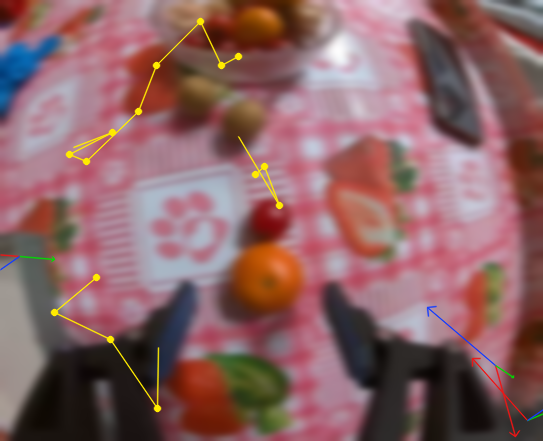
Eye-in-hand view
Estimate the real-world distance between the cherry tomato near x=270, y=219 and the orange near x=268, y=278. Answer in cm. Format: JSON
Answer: {"result_cm": 3.3}
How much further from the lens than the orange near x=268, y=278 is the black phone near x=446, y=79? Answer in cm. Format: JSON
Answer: {"result_cm": 6.2}
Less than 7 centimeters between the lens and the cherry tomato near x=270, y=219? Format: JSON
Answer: {"result": false}
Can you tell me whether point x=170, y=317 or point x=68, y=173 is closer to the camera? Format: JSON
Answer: {"result": "point x=170, y=317"}
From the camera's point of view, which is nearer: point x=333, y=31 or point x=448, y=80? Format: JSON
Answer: {"result": "point x=333, y=31"}
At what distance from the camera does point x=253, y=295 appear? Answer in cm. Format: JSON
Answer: {"result_cm": 11.7}
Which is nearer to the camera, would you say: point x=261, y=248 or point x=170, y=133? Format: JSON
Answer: {"result": "point x=261, y=248"}
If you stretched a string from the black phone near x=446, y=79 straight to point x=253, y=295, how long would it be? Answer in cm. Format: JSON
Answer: {"result_cm": 27.8}
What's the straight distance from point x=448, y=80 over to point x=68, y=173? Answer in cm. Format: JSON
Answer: {"result_cm": 36.4}
